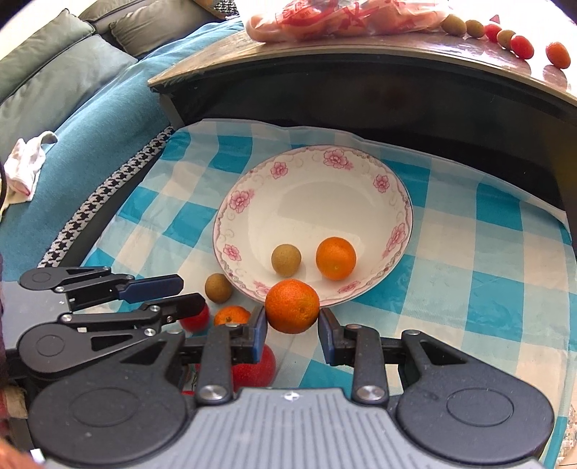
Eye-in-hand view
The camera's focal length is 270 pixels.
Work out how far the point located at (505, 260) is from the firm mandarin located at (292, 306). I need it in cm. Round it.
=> ~21 centimeters
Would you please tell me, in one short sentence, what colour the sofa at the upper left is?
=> The sofa is blue with grey cushions.
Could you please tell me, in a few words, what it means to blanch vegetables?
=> Boil briefly, then chill quickly
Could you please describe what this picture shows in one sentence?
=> A black gripper is holding a round orange item above a checked cloth, near a plate with two small round items on it and more round items close by.
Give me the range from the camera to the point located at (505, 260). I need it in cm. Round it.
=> 19 centimeters from the camera.
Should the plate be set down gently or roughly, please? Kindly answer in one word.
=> Gently
